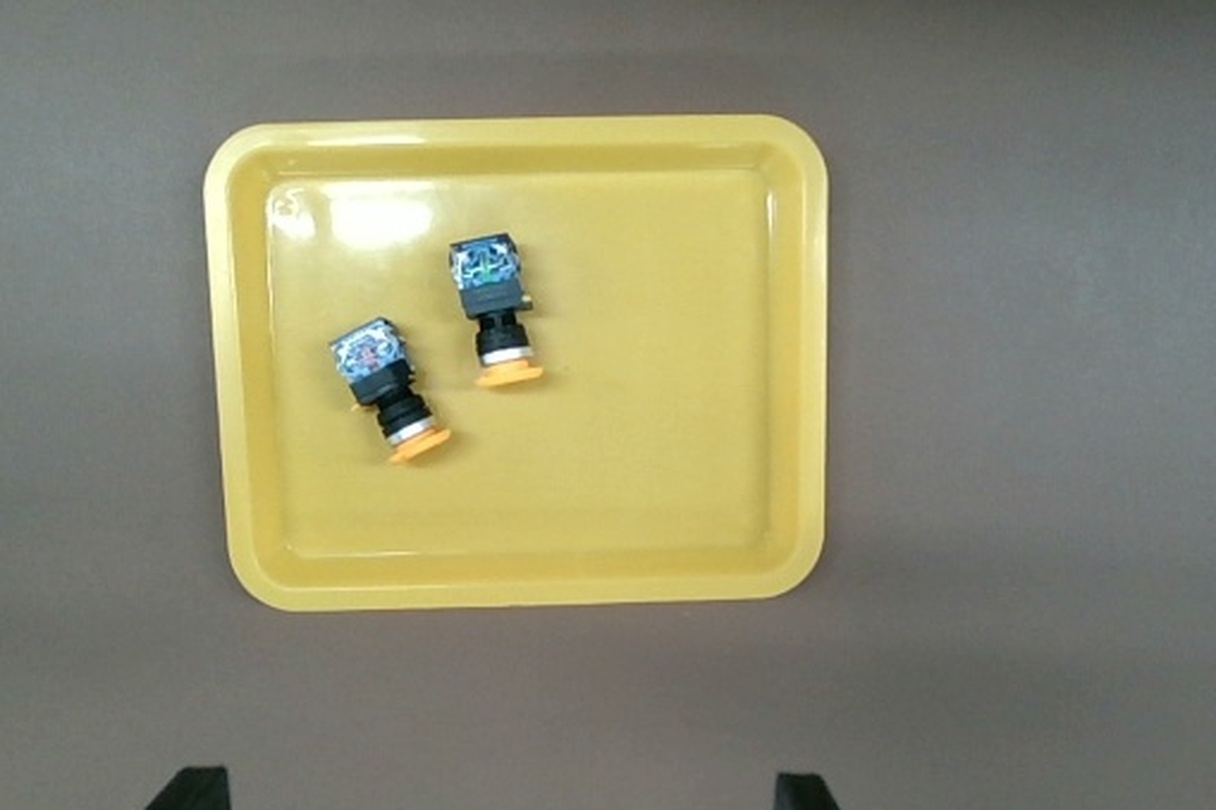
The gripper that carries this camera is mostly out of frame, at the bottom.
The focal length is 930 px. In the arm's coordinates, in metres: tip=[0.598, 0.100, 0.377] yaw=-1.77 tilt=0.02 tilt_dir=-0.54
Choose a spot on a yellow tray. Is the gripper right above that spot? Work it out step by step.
Yellow tray: pixel (708, 357)
Going straight down, the gripper lands at: (542, 500)
Error right in the picture ≈ 0.098 m
Error up in the picture ≈ 0.082 m
Picture right, in the arm's axes = (cos(yaw), sin(yaw)) = (cos(-1.77), sin(-1.77)) = (-0.198, -0.980)
Picture up, in the arm's axes = (-sin(yaw), cos(yaw)) = (0.980, -0.198)
Move = error right · picture right + error up · picture up = 0.098 · (-0.198, -0.980) + 0.082 · (0.980, -0.198) = (0.061, -0.112) m
Goal = tip + move = (0.598, 0.100) + (0.061, -0.112) = (0.659, -0.012) m
Length of the move = √(0.061² + (-0.112)²) = 0.128 m
Lined up (within 0.02 m)? 0.128 ≥ 0.02, so no
